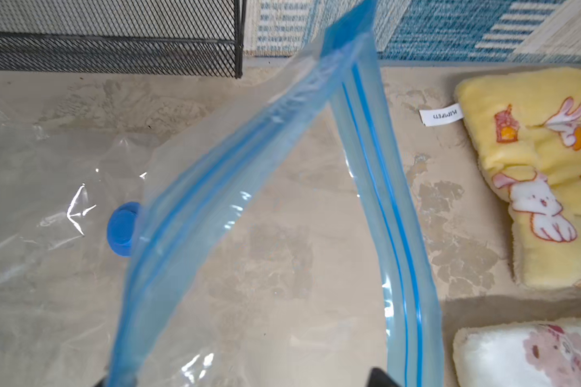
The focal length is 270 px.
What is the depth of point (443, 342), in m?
0.292
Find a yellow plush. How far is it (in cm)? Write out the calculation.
Position in the image: (557, 125)
Edges: (551, 68), (557, 287)
Span in the image = sqrt((557 - 551)^2 + (287 - 68)^2) = 219 px
Actual span: about 26.0 cm
Depth = focal length * actual span / span in the image = 270 * 26.0 / 219 = 32.1 cm
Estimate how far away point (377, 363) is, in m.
0.284
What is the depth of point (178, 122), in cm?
34.4
